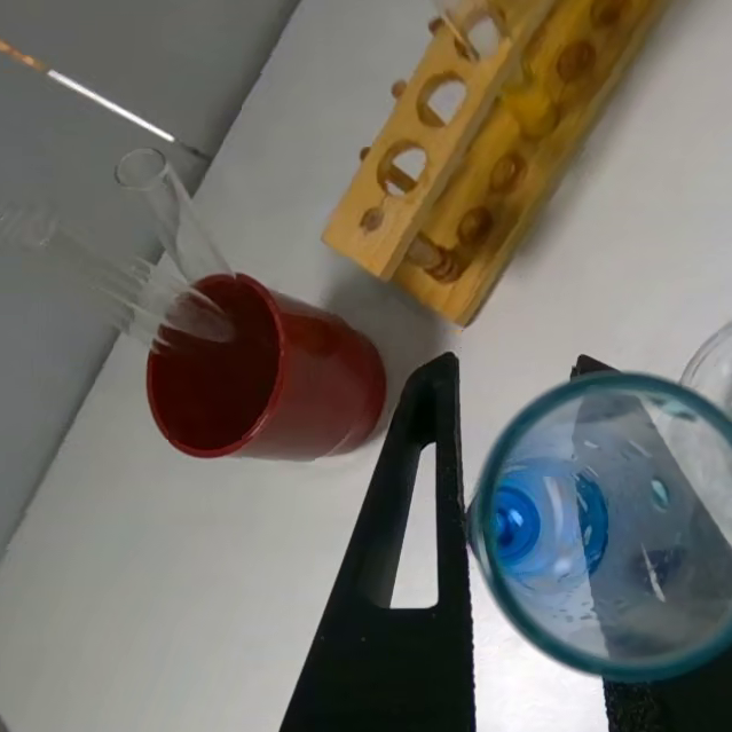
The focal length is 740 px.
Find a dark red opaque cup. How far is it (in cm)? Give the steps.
Location: (245, 391)
Edge pixels: (147, 364), (383, 370)
Size in the image = √((383 − 147)² + (370 − 364)²) = 236 px
Actual size ≈ 11.0 cm
Distance = focal length × actual size / size in the image = 740 × 11.0 / 236 = 34.5 cm
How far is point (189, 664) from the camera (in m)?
0.43
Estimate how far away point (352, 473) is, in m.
0.39
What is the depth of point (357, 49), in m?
0.42
